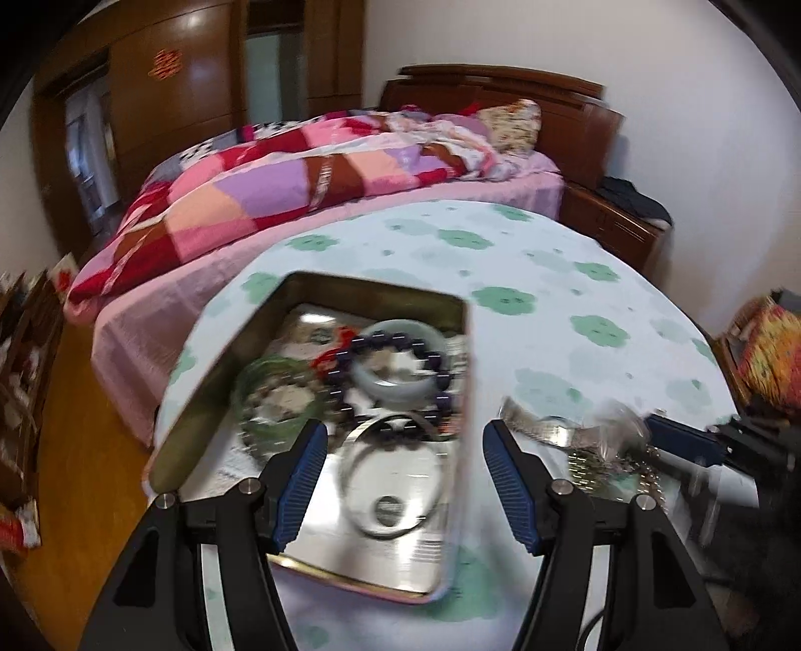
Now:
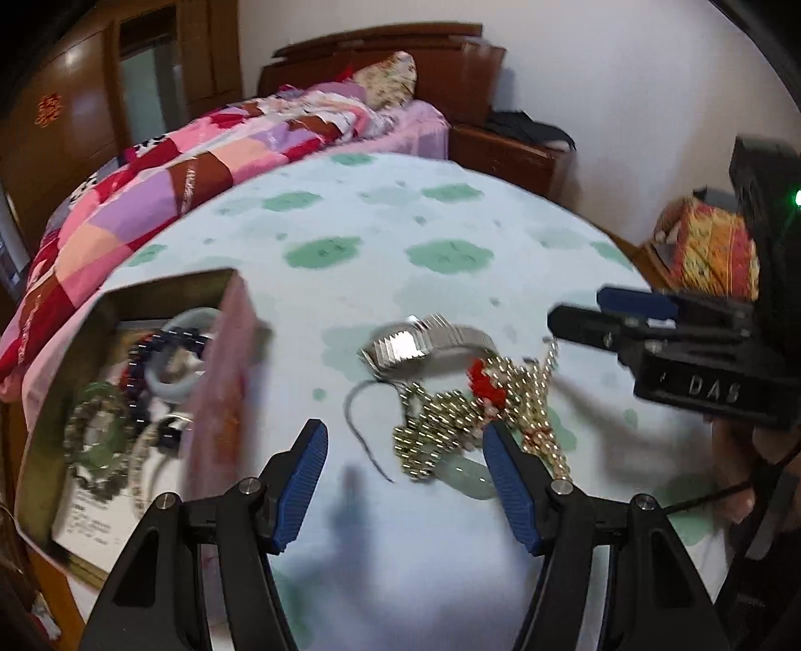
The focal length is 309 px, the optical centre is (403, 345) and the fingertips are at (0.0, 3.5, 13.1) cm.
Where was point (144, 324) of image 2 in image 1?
[328, 312]
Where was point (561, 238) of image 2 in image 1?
[672, 330]
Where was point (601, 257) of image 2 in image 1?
[699, 353]
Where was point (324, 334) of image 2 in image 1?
[517, 373]
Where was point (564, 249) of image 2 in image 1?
[674, 341]
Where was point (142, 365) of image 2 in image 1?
[352, 356]
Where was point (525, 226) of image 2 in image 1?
[649, 315]
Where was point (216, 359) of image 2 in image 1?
[466, 377]
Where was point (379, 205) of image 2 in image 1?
[543, 267]
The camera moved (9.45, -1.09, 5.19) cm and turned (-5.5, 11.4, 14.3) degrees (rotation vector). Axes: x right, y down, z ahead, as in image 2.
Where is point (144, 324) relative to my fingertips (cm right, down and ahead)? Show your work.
In image 1: (328, 312)
Lens distortion: too large to triangulate
Depth by eye ≈ 18.6 cm
Right of the camera ≈ -21.2 cm
Down from the camera ≈ -1.7 cm
From the fingertips = (right, down, depth) - fingertips = (-21.2, -1.7, 18.6) - (0.0, 3.5, 13.1) = (-21.2, -5.2, 5.5) cm
Between the fingers? no
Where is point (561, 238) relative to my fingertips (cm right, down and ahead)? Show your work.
In image 1: (672, 330)
Lens distortion: too large to triangulate
Depth by eye ≈ 26.9 cm
Right of the camera ≈ 16.0 cm
Down from the camera ≈ -10.8 cm
From the fingertips = (right, down, depth) - fingertips = (16.0, -10.8, 26.9) - (0.0, 3.5, 13.1) = (16.0, -14.3, 13.8) cm
Between the fingers? no
